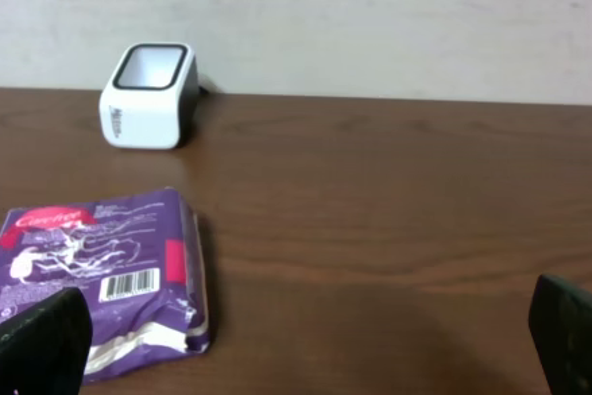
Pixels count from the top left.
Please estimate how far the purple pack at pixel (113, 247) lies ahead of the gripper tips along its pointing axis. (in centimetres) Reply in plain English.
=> The remaining forward travel before the fingers are even with the purple pack at pixel (113, 247) is 14.9 centimetres.
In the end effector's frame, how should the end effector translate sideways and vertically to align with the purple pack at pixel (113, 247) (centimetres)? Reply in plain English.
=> The sideways and vertical offset from the gripper's axis to the purple pack at pixel (113, 247) is 11.5 centimetres left and 8.7 centimetres down.
